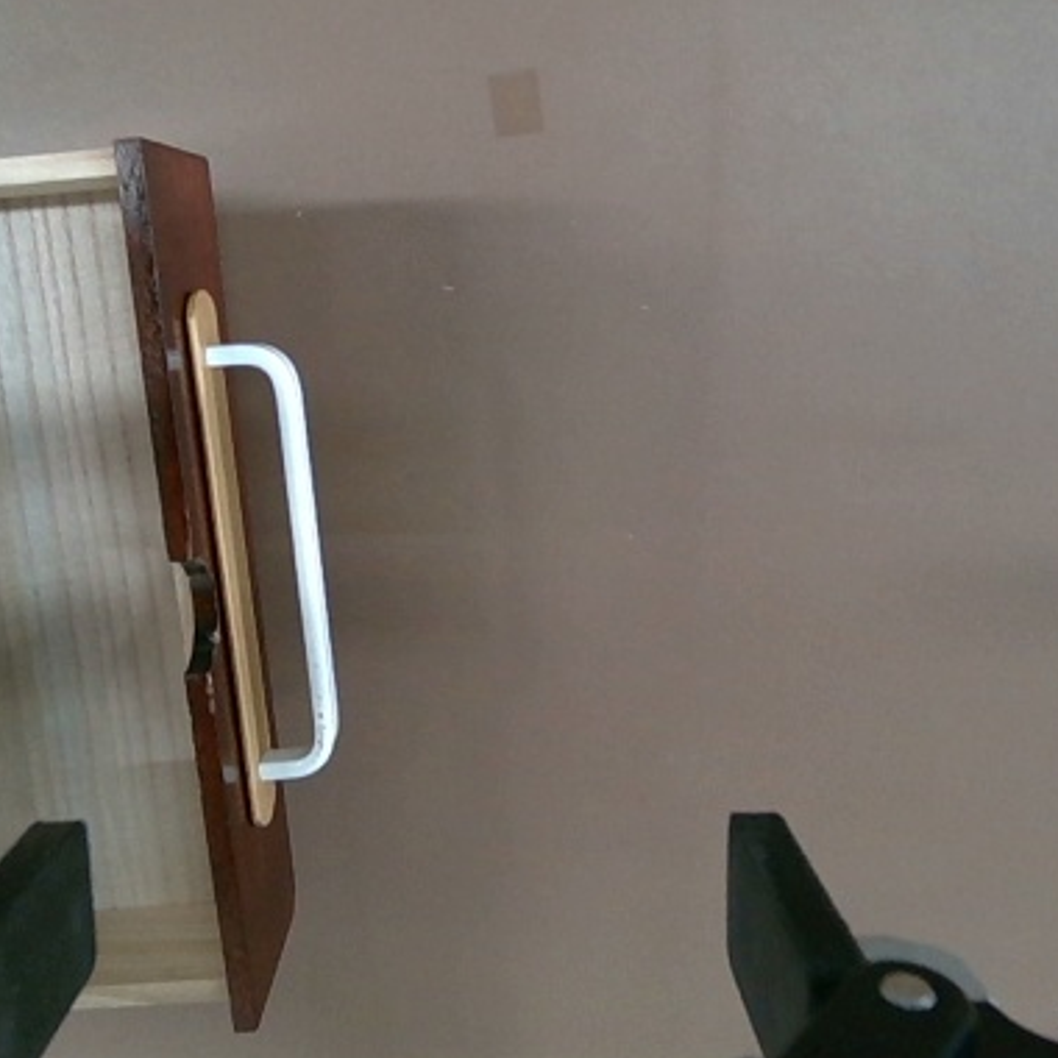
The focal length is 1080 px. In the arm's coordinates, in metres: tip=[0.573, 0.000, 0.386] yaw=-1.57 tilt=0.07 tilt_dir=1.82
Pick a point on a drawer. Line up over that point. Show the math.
Drawer: pixel (1, 561)
Where the gripper would land: (502, 401)
Error right in the picture ≈ -0.192 m
Error up in the picture ≈ -0.042 m
Picture right, in the arm's axes = (cos(yaw), sin(yaw)) = (cos(-1.57), sin(-1.57)) = (0.001, -1.000)
Picture up, in the arm's axes = (-sin(yaw), cos(yaw)) = (1.000, 0.001)
Move = error right · picture right + error up · picture up = -0.192 · (0.001, -1.000) + (-0.042) · (1.000, 0.001) = (-0.042, 0.192) m
Target = tip + move = (0.573, 0.000) + (-0.042, 0.192) = (0.531, 0.192) m
Distance to move = √((-0.042)² + 0.192²) = 0.197 m
Lined up to begin with (within 0.02 m)? 0.197 ≥ 0.02, so no
